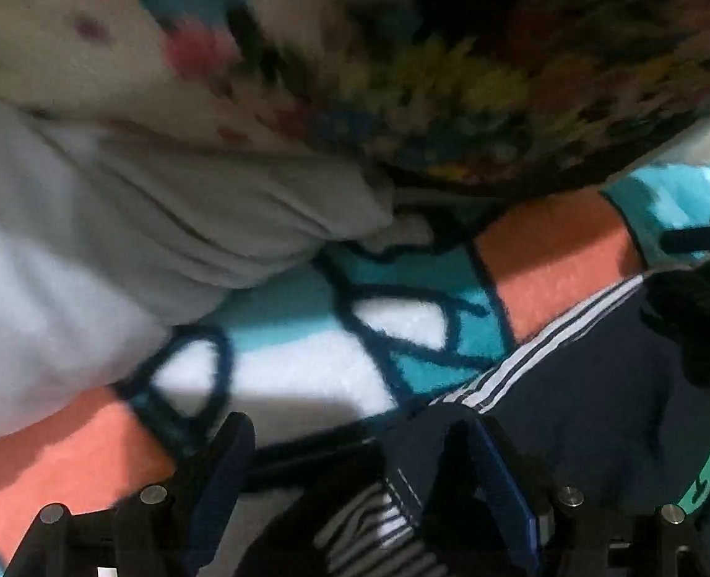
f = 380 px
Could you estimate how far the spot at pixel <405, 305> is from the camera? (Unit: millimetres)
Maybe 138mm.
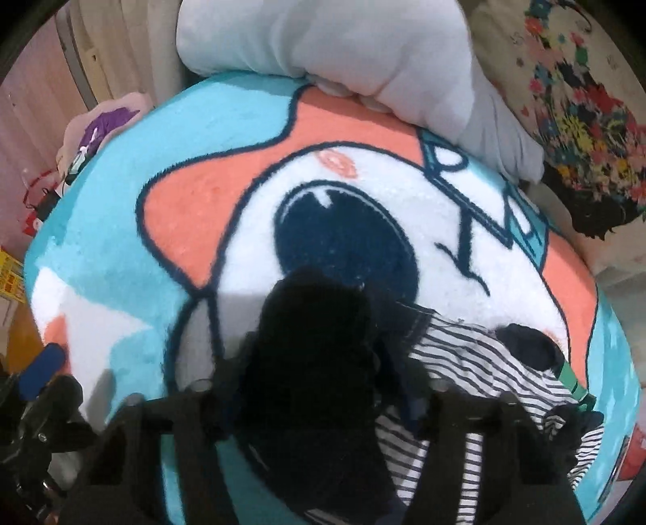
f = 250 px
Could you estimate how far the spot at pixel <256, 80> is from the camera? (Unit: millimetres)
Maybe 209mm.
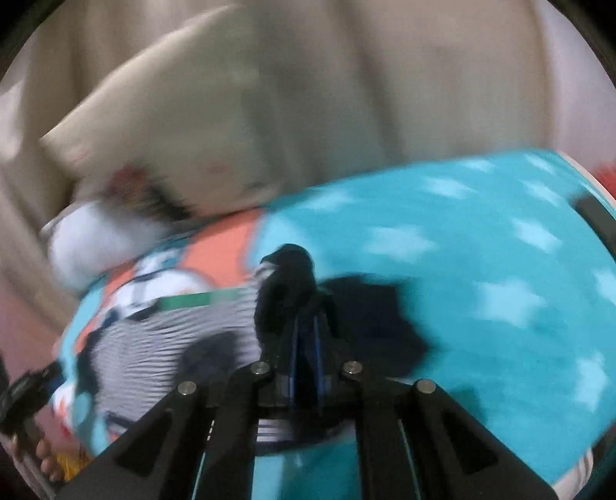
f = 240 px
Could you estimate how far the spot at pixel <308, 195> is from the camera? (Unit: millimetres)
Maybe 317mm.
